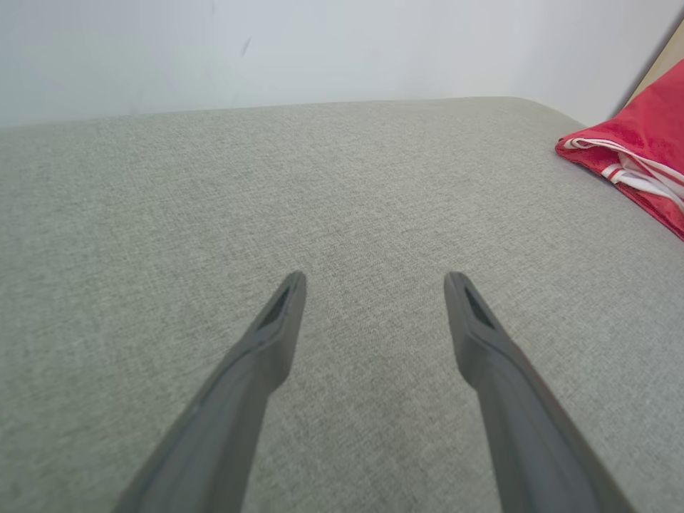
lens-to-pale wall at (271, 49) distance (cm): 39.0
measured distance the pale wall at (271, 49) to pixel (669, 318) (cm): 43.2
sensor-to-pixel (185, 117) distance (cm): 24.5
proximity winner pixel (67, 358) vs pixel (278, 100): pixel (67, 358)
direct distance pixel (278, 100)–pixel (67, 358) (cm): 40.1
